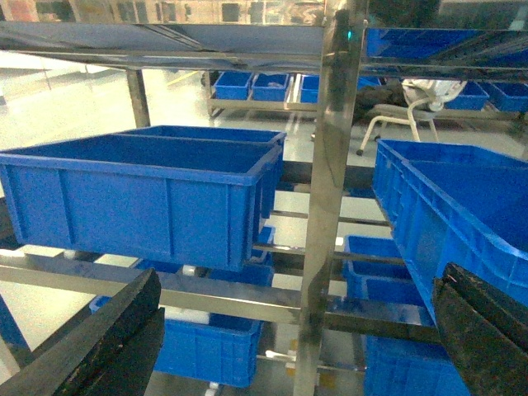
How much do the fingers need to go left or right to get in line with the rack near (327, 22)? 45 millimeters right
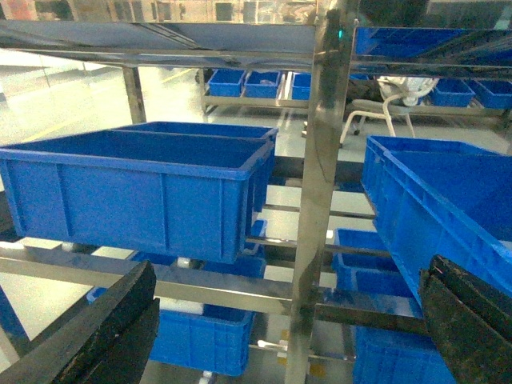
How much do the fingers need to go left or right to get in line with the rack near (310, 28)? 42 millimeters right
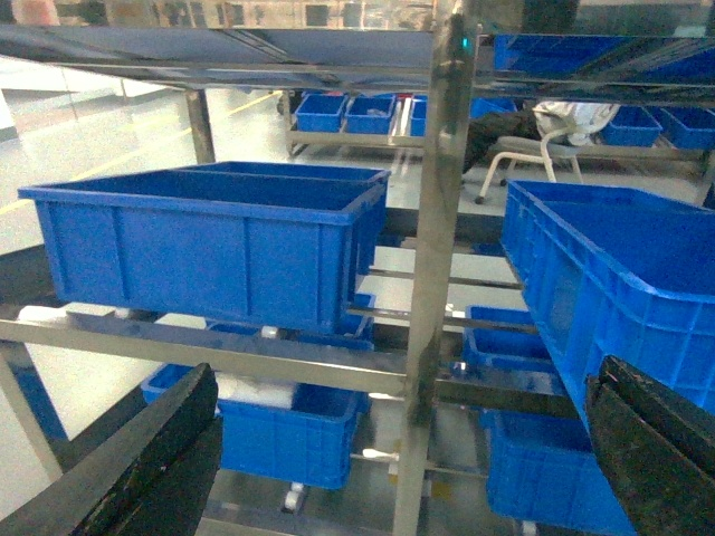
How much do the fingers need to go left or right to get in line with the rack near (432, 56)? 48 millimeters right
